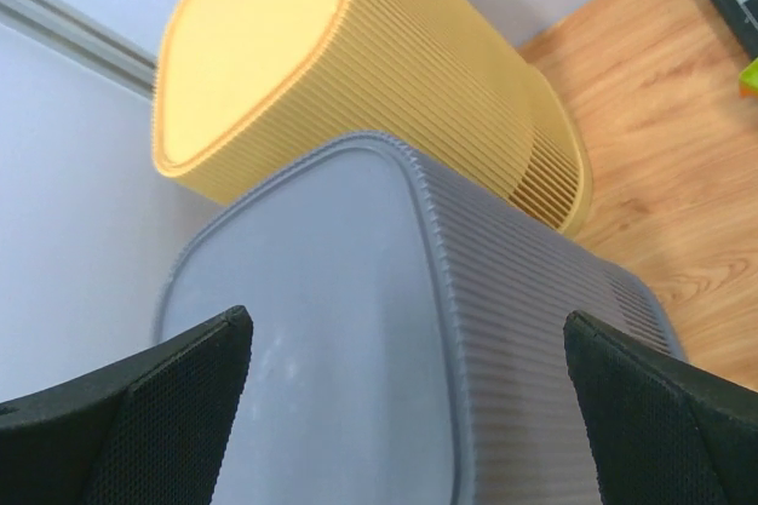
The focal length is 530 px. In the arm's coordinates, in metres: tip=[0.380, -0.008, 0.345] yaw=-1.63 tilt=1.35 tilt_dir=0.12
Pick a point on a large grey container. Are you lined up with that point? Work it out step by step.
Large grey container: pixel (334, 258)
Where the gripper would land if lowered straight down: (468, 340)
Error right in the image ≈ -0.062 m
Error up in the image ≈ 0.043 m
Image right, in the arm's axes = (cos(yaw), sin(yaw)) = (cos(-1.63), sin(-1.63)) = (-0.059, -0.998)
Image up, in the arm's axes = (-sin(yaw), cos(yaw)) = (0.998, -0.059)
Move = error right · image right + error up · image up = -0.062 · (-0.059, -0.998) + 0.043 · (0.998, -0.059) = (0.047, 0.059) m
Target = tip + move = (0.380, -0.008) + (0.047, 0.059) = (0.427, 0.051) m
Distance to move = √(0.047² + 0.059²) = 0.075 m
Lined up (within 0.02 m)? 0.075 ≥ 0.02, so no
